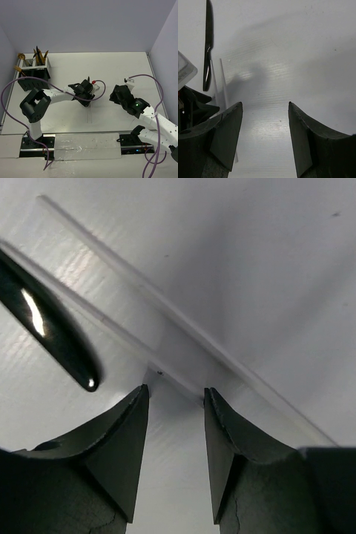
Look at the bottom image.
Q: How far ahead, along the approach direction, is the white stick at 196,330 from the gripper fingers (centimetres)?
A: roughly 1.6 cm
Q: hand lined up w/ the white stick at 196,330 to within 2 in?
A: yes
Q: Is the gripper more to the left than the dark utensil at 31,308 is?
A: no
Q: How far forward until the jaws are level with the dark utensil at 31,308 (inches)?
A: roughly 0.5 in
